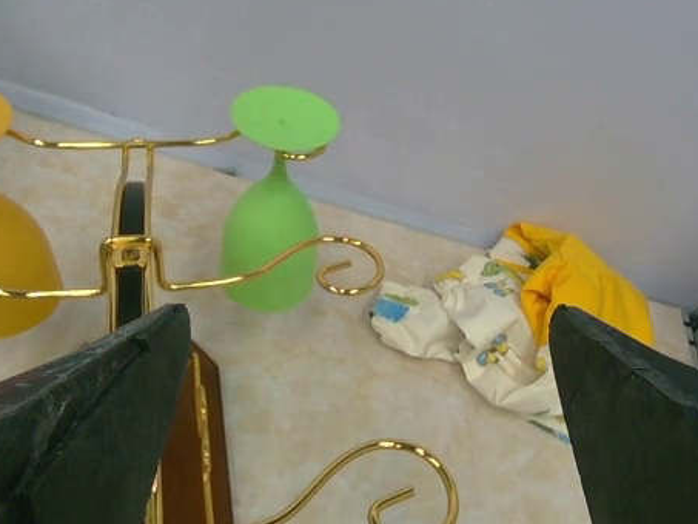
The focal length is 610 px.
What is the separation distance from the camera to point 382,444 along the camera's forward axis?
21.69 inches

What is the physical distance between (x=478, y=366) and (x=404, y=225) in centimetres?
21.5

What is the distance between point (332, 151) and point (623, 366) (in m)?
0.63

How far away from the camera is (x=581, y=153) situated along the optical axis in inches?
25.49

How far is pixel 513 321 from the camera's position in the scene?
593 mm

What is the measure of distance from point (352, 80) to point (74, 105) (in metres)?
0.35

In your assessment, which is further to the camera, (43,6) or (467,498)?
(43,6)

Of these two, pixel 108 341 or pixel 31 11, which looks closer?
pixel 108 341

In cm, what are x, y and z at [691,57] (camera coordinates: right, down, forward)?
(32.6, -19.4, 54.4)

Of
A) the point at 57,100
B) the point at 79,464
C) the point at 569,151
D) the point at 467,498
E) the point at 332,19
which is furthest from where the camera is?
the point at 57,100

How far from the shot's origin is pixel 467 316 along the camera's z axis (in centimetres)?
59.9

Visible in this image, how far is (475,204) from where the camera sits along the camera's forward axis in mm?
729

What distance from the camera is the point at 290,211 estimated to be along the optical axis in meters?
0.46

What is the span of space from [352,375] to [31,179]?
40.5 cm

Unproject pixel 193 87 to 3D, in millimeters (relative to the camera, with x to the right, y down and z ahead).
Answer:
(-177, -200, 691)

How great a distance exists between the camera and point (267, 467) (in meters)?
0.52

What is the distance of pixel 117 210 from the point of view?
304 millimetres

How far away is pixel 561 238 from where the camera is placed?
669 mm

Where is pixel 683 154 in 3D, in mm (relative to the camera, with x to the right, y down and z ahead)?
(360, -115, 621)

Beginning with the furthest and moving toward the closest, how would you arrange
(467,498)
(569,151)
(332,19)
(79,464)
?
1. (569,151)
2. (332,19)
3. (467,498)
4. (79,464)

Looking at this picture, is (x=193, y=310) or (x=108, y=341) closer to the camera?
(x=108, y=341)

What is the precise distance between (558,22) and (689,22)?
11.7cm

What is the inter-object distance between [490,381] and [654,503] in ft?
1.67
